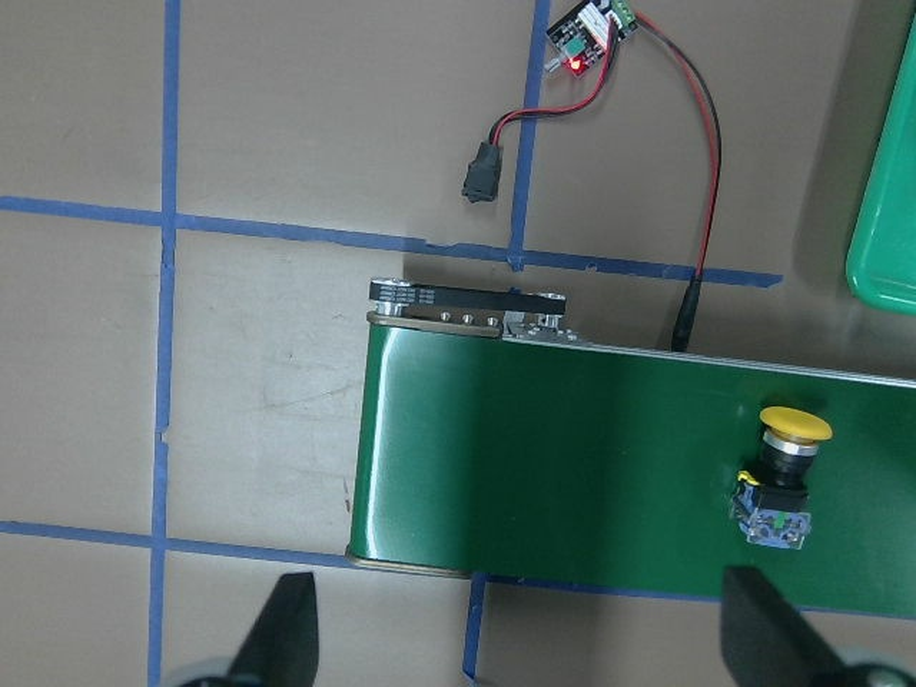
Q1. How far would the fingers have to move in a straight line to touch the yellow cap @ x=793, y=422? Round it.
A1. About 11 inches straight-line.

